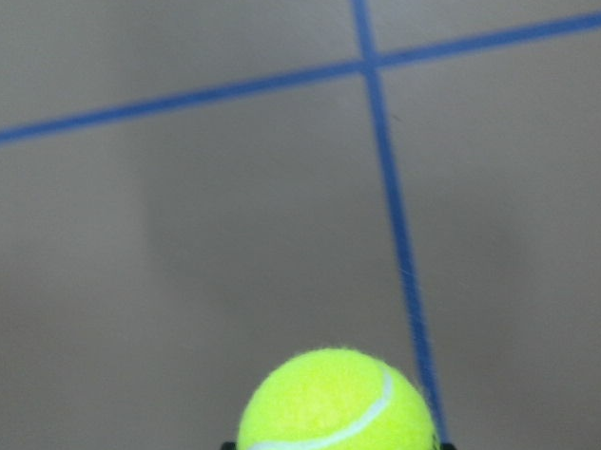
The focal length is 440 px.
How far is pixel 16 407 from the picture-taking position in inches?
13.30

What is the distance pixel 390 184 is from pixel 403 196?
12 mm

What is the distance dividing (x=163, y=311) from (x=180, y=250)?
1.87 inches

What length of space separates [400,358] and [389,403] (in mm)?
189

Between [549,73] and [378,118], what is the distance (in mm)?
114

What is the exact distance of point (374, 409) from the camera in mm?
124

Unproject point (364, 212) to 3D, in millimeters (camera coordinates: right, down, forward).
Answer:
(45, -9, 306)

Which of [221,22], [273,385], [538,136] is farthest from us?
[221,22]

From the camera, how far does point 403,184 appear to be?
0.991 ft

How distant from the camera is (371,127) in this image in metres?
0.30

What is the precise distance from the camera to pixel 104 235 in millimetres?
329

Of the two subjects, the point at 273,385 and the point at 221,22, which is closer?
the point at 273,385

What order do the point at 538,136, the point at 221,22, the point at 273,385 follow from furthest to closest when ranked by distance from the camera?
the point at 221,22, the point at 538,136, the point at 273,385

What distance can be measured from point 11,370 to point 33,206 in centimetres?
12.9

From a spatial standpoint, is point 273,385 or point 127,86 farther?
point 127,86

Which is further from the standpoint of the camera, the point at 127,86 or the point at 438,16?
the point at 127,86

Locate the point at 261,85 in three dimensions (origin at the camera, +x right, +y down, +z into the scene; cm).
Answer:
(-2.8, -10.0, 31.3)

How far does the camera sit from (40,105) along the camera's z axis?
1.087 ft

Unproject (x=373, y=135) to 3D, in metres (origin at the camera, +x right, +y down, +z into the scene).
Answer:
(0.051, -0.063, 0.305)

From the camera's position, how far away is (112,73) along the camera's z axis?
1.064ft

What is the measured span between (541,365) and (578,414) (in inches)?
1.55

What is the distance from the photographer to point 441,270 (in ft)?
0.98

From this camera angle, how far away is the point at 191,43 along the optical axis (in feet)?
1.04
